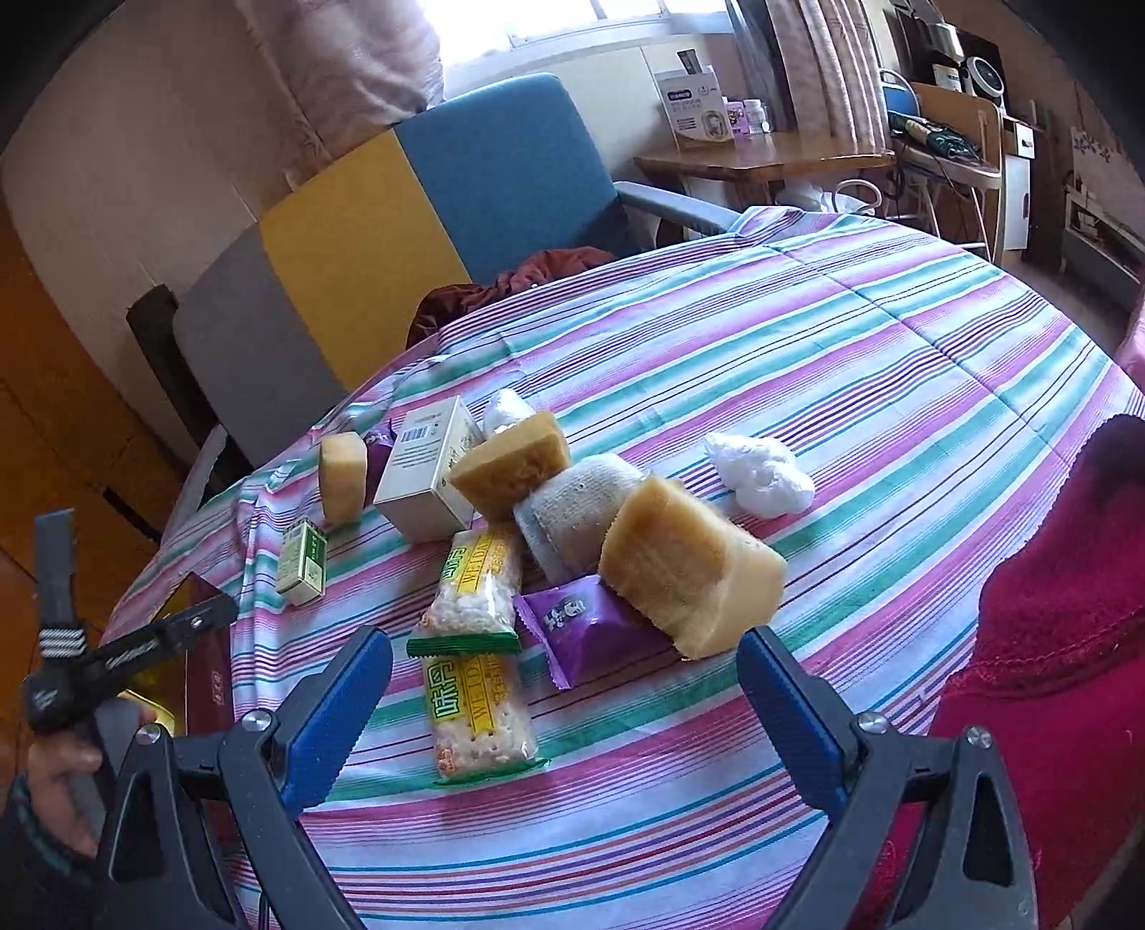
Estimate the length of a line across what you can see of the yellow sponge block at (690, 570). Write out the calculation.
Physical size ≈ 5.4 cm
Edges: (653, 623), (726, 520)
Size in the image = √((726 - 653)² + (623 - 520)²) = 126 px
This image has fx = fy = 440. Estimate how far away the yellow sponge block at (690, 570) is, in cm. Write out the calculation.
Distance from the camera = focal length · physical size / size in the image = 440 · 5.4 / 126 = 18.9 cm
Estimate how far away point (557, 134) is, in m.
0.703
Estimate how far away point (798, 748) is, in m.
0.072
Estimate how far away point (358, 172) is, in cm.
67.4
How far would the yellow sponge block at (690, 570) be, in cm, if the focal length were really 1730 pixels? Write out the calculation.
Distance from the camera = focal length · physical size / size in the image = 1730 · 5.4 / 126 = 74.1 cm
